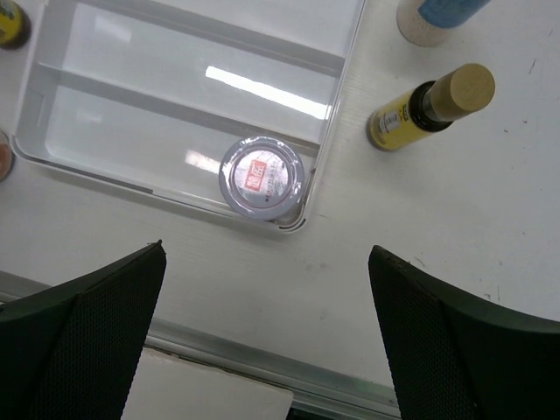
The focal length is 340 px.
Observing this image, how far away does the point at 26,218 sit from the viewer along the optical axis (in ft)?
1.14

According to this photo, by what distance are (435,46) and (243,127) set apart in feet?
0.69

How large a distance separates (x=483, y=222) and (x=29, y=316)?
0.40m

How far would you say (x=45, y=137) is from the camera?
333 mm

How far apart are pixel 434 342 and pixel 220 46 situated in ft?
1.08

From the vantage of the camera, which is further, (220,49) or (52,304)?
(220,49)

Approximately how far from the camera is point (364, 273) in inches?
14.28

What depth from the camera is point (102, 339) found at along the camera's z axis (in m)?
0.10

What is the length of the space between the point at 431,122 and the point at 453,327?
0.20m

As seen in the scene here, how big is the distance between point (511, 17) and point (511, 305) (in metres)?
0.30

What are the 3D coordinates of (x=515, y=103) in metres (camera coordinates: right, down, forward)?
(0.244, -0.116, 0.351)

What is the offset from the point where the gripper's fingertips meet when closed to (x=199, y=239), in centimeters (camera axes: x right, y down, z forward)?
(-7.7, 0.8, 20.5)

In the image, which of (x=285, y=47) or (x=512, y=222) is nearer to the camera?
(x=285, y=47)

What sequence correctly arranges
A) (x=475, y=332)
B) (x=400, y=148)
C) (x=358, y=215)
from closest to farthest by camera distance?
(x=475, y=332)
(x=400, y=148)
(x=358, y=215)

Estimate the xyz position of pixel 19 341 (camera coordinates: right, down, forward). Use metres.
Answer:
(-0.052, 0.025, 0.068)

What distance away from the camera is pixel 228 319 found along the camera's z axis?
0.36 metres

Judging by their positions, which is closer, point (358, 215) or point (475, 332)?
point (475, 332)

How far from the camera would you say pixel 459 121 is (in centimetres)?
35.1

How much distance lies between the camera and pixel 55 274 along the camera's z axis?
1.160 ft

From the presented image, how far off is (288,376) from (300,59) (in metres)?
0.33

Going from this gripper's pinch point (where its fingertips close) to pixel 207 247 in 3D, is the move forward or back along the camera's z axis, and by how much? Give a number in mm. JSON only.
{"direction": "forward", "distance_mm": 206}

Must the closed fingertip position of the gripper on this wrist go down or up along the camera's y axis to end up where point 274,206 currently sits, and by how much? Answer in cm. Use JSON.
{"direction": "up", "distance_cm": 2.2}

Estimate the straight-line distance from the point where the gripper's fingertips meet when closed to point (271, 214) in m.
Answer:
0.10

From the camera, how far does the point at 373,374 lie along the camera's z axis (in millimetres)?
373

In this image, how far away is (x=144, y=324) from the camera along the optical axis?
5.11 inches

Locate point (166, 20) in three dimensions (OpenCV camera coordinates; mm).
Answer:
(-110, -189, 329)

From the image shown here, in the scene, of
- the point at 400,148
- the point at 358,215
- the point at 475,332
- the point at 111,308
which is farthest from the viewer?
the point at 358,215
